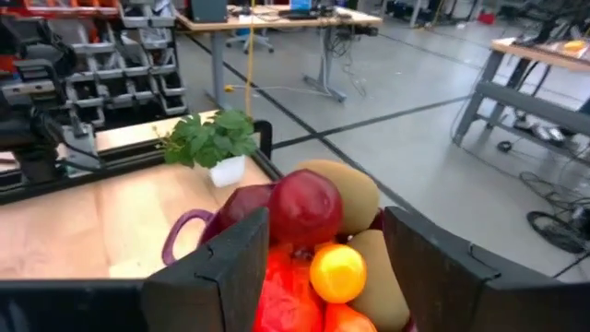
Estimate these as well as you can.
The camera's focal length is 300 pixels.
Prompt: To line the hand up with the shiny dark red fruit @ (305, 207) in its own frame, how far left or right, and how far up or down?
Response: Move 0.6 centimeters left and 2.6 centimeters down.

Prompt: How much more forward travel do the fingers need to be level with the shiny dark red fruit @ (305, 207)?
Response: 5.8 centimeters from the fingertips.

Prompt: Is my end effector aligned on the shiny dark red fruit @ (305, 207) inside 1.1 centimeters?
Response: No.

